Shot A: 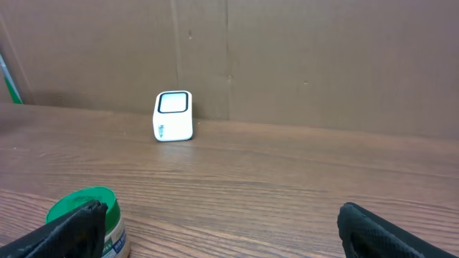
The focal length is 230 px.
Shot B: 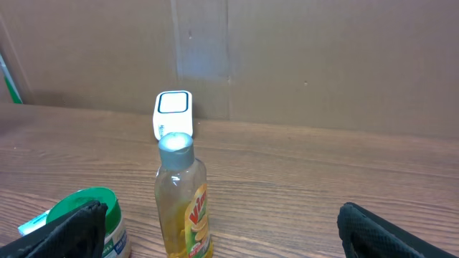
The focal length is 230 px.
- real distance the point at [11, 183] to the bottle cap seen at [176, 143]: 41.6 centimetres
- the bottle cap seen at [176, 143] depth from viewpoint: 20.5 centimetres
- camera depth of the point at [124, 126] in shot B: 63.6 centimetres
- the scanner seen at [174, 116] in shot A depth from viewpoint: 53.3 centimetres
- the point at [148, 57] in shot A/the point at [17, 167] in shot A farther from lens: The point at [148, 57] in shot A
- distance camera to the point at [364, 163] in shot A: 45.5 centimetres
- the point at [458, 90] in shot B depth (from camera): 48.1 centimetres
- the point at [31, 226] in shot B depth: 26.3 centimetres
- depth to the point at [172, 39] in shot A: 61.1 centimetres
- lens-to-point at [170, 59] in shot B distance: 63.5 centimetres
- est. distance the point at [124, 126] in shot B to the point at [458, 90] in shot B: 78.3 centimetres
